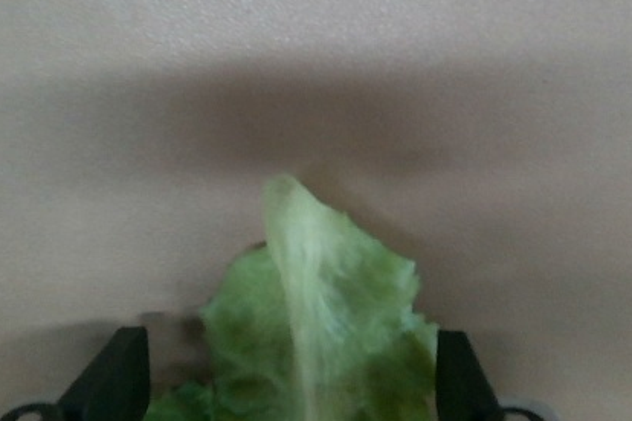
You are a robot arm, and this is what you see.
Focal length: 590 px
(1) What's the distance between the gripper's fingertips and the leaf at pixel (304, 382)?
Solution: I'd put it at 21 mm.
